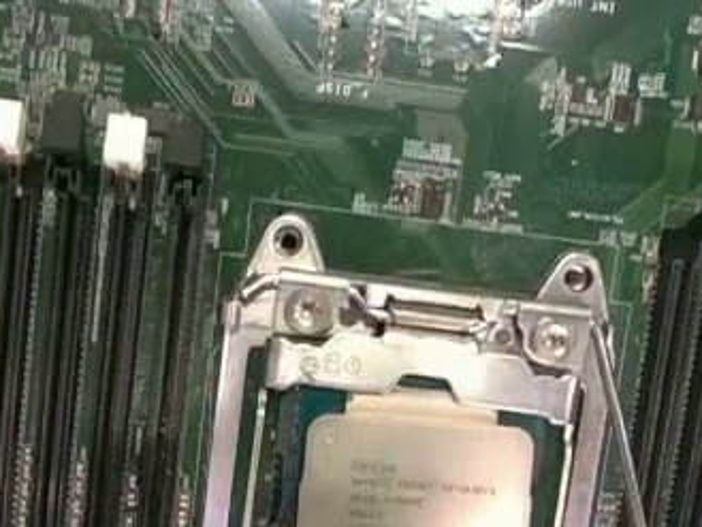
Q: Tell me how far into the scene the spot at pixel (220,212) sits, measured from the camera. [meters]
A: 0.162 metres
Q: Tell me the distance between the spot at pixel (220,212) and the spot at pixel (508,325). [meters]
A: 0.058 metres
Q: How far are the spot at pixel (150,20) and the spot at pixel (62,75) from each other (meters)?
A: 0.019 metres
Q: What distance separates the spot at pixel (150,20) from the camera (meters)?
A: 0.160 metres
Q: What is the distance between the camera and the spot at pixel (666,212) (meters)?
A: 0.170 metres
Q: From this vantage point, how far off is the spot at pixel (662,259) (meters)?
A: 0.169 metres
